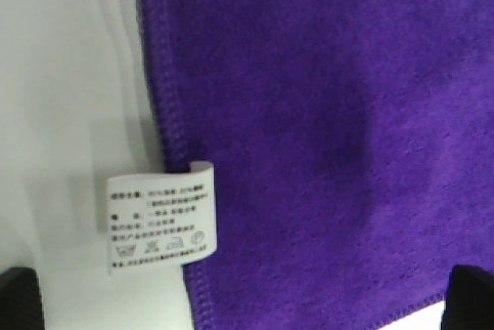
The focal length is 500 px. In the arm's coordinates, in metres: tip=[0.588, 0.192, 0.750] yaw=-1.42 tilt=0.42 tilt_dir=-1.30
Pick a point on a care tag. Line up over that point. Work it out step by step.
Care tag: pixel (161, 218)
Where the gripper would land: (209, 262)
Offset right in the picture ≈ -0.016 m
Offset up in the picture ≈ 0.020 m
Picture right, in the arm's axes = (cos(yaw), sin(yaw)) = (cos(-1.42), sin(-1.42)) = (0.150, -0.989)
Picture up, in the arm's axes = (-sin(yaw), cos(yaw)) = (0.989, 0.150)
Move = offset right × picture right + offset up × picture up = -0.016 × (0.150, -0.989) + 0.020 × (0.989, 0.150) = (0.017, 0.019) m
Target = tip + move = (0.588, 0.192) + (0.017, 0.019) = (0.605, 0.211) m
Distance to move = √(0.017² + 0.019²) = 0.025 m
Lined up before moving (within 0.02 m)? 0.025 ≥ 0.02, so no
